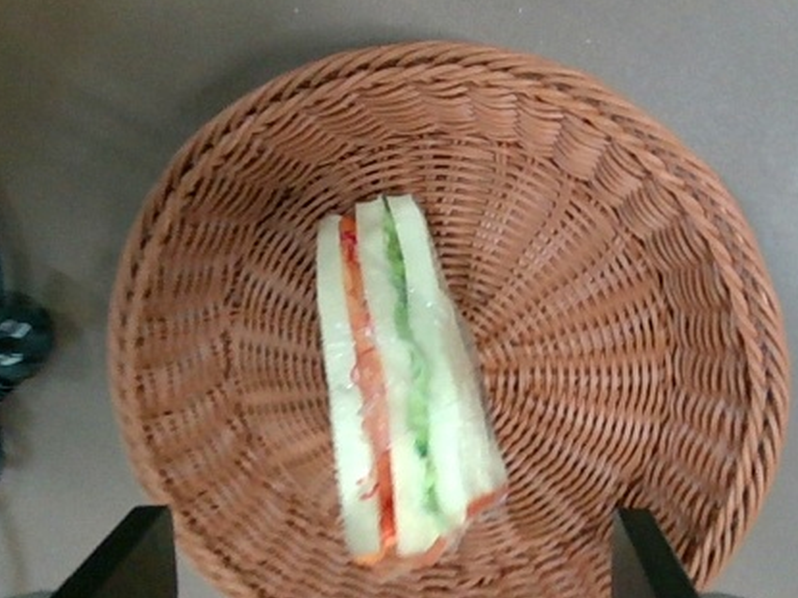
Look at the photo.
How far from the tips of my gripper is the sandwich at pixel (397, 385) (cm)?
11.3 centimeters
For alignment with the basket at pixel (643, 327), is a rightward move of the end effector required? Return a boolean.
true
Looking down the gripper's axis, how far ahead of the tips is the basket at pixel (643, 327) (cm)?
17.9 centimeters
